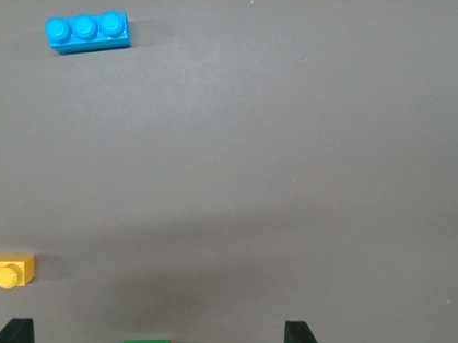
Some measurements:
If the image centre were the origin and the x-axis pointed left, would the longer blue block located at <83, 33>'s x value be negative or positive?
Positive
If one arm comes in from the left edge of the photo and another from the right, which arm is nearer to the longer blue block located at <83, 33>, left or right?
Left
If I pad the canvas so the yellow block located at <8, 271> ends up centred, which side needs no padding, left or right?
Right
